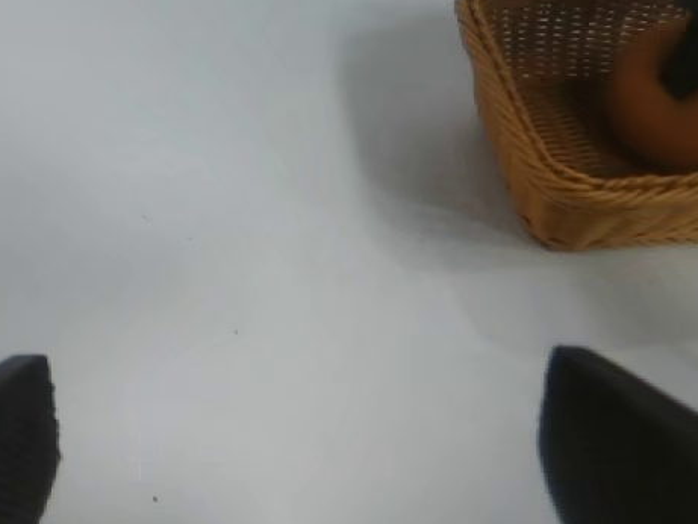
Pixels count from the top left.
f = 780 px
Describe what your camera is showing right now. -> A brown woven basket with a round orange object inside sits at the upper right of a plain white surface, with dark gripper fingers at the lower edges.
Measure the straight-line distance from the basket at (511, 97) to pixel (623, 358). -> 15.2 cm
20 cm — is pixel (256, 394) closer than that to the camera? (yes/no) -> no
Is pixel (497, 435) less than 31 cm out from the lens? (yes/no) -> no
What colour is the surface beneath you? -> White or very light grey
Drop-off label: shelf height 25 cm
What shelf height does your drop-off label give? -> 25 cm
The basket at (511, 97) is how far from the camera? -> 44.0 cm
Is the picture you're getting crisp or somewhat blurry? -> Somewhat blurry
